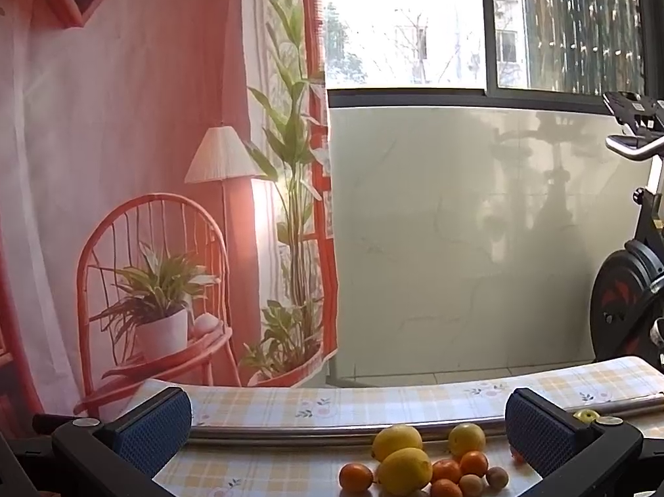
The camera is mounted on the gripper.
**Question:** Turning the photo upside down by flipping it top to bottom, on which side would the long metal rod at (x=203, y=435) appear, left or right?
**Answer:** Left

**Question:** In a nearest-first ordering of the lemon at (x=404, y=471) and the exercise bike at (x=638, y=305) by distance from the camera, would placing the exercise bike at (x=638, y=305) second be correct or wrong?
**Answer:** Correct

**Question:** Going by the picture, should the exercise bike at (x=638, y=305) be shifted right or left to make it more off-centre?
**Answer:** Right

**Question:** In image pixel coordinates, with x growing rightward, does the exercise bike at (x=638, y=305) have a larger x value than the long metal rod at (x=203, y=435)?
**Answer:** Yes

**Question:** With +z pointing forward from the camera, does the long metal rod at (x=203, y=435) have the greater z coordinate compared with the exercise bike at (x=638, y=305)?
**Answer:** No

